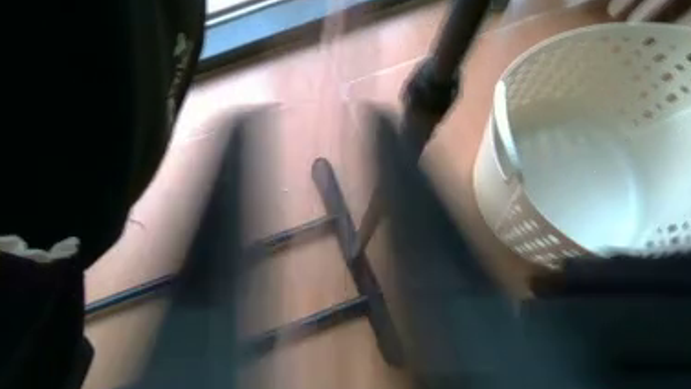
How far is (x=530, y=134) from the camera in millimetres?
1225

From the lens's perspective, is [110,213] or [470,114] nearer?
[110,213]

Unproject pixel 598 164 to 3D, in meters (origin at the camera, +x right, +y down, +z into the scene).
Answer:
(0.486, -0.062, 1.229)

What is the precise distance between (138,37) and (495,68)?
3.463 feet

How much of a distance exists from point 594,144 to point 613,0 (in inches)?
12.87

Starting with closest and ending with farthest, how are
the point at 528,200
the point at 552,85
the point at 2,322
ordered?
the point at 2,322
the point at 528,200
the point at 552,85

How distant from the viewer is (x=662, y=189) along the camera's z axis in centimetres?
116.2

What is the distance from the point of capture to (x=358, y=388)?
1111 mm

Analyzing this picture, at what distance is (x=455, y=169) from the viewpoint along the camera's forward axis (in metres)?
1.23

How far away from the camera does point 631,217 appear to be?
1201 millimetres

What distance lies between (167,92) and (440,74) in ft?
0.75

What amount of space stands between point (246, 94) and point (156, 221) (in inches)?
12.72

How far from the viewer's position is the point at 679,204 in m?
1.12

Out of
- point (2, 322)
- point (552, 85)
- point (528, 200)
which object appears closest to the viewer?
point (2, 322)

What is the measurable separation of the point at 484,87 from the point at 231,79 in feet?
1.75

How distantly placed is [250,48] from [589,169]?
2.344 ft

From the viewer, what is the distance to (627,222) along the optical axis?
3.930ft

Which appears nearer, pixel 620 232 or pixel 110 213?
pixel 110 213

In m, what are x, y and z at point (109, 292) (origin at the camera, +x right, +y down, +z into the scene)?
(-0.456, 0.189, 1.117)

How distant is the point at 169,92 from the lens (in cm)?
47.3

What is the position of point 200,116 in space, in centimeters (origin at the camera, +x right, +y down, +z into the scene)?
(-30.4, -16.3, 121.7)

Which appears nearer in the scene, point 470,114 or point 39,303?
point 39,303

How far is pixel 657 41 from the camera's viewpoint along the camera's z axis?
3.288 ft
